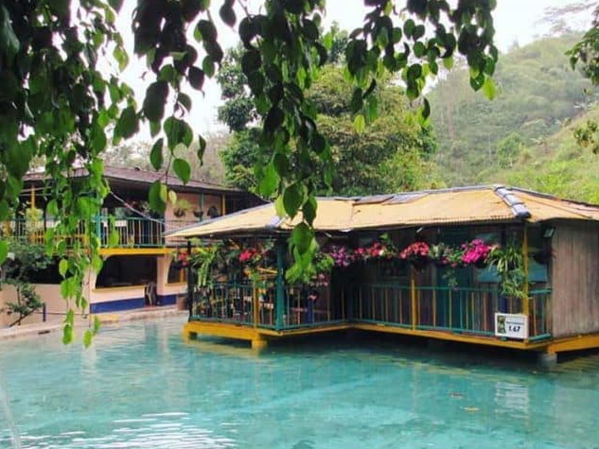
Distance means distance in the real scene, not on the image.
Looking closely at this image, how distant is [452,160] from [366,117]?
43.7 meters

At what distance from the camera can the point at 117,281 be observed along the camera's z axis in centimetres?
2130

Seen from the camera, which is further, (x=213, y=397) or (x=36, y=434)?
(x=213, y=397)

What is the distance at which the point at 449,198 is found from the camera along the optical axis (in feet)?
37.8

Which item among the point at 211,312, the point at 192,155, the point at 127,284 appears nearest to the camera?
the point at 211,312

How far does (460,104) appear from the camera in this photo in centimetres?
4846

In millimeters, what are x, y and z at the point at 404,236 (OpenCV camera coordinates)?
(2059, 240, 12238)

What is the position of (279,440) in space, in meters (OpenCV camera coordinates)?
(-0.19, 2.17, 6.42)

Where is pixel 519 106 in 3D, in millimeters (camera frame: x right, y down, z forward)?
(17760, -9577, 49768)

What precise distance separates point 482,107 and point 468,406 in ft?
145

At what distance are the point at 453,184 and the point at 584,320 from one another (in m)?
28.8

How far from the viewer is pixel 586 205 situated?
11.2 metres

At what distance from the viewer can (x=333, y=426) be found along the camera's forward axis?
682 cm

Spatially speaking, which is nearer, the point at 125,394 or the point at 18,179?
the point at 18,179

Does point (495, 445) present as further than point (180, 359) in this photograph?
No

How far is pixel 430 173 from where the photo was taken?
22963 mm

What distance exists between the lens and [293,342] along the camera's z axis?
497 inches

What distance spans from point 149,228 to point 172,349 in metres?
8.48

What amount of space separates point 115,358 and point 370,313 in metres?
4.76

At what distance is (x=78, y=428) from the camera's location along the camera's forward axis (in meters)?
7.17

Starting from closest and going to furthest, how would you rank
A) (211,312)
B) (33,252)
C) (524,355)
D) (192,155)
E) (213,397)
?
(213,397), (524,355), (211,312), (33,252), (192,155)

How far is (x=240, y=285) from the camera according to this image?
12399 mm

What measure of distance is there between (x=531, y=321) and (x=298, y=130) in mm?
9193
